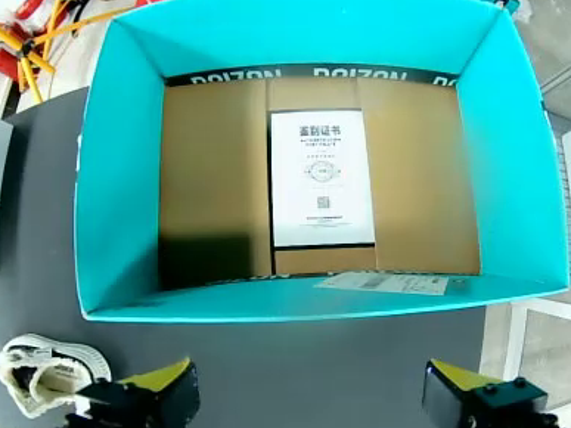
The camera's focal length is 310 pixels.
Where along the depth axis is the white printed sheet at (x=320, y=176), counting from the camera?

Close to 354 millimetres.

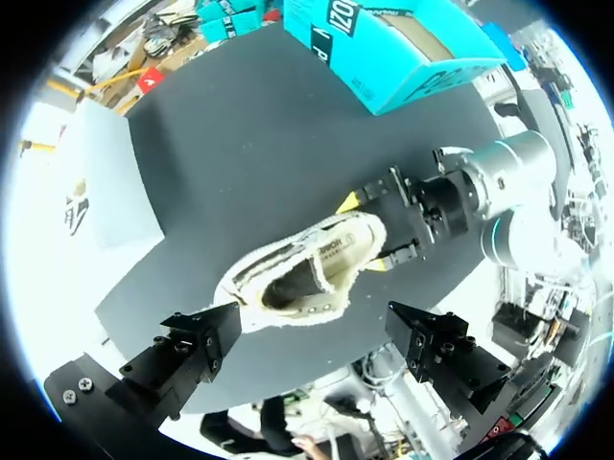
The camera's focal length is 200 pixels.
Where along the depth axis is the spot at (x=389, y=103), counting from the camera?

Close to 246 millimetres.

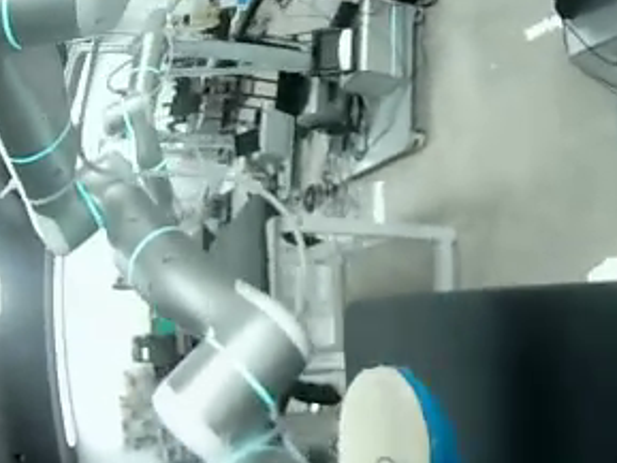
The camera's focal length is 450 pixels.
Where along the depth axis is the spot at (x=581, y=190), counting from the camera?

Close to 1076 millimetres.

